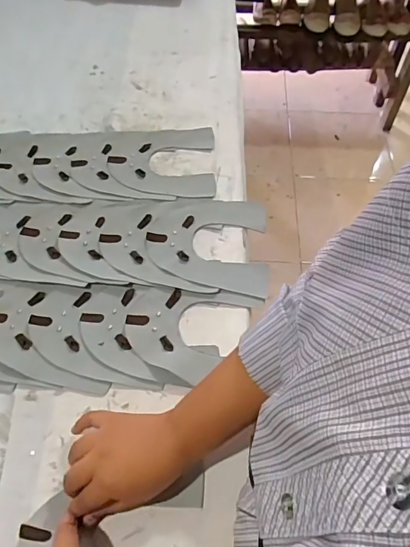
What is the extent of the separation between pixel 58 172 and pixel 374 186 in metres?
1.321

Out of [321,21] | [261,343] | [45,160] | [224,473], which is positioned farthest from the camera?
[321,21]

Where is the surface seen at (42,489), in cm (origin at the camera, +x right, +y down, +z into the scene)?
(-15.6, 20.7, 43.9)

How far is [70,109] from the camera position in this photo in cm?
74.2

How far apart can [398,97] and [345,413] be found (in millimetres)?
1782

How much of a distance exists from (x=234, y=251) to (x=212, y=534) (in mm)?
313

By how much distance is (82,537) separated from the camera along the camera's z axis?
40.4 cm

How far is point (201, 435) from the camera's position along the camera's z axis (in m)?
0.400

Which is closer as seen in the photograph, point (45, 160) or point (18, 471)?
point (18, 471)

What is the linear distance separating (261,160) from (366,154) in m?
0.437

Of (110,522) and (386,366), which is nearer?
(386,366)

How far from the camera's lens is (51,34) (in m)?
0.847

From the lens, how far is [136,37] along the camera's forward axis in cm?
85.4

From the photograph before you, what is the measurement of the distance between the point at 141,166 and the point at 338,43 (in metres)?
1.250

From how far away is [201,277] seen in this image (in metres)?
0.551

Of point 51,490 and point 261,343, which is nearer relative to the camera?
point 261,343

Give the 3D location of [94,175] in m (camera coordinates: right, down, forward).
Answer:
(-0.167, -0.148, 0.654)

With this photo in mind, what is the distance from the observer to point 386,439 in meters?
0.179

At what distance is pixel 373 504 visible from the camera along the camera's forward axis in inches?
6.80

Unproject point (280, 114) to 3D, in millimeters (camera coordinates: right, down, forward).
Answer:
(321, -682, 1817)

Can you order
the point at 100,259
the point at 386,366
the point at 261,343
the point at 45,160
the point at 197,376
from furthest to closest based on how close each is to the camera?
the point at 45,160 > the point at 100,259 > the point at 197,376 > the point at 261,343 > the point at 386,366

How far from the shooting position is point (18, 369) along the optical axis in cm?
49.7

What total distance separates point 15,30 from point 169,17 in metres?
0.314
